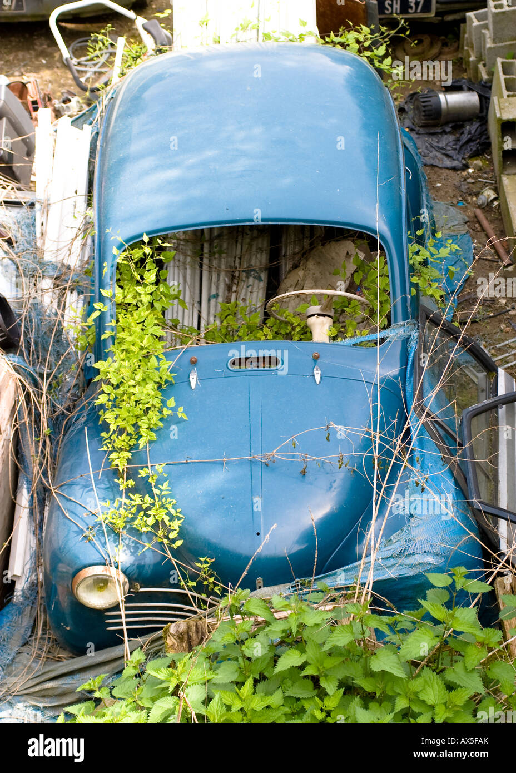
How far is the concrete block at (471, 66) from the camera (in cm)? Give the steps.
Edges: (470, 48), (472, 80)
Physical size ≈ 35.3 cm
Size in pixels = √((472 − 470)² + (80 − 48)²) = 32 px
Focal length ≈ 730 px
Distance from the camera = focal length × physical size / size in pixels = 730 × 35.3 / 32 = 805.3 cm
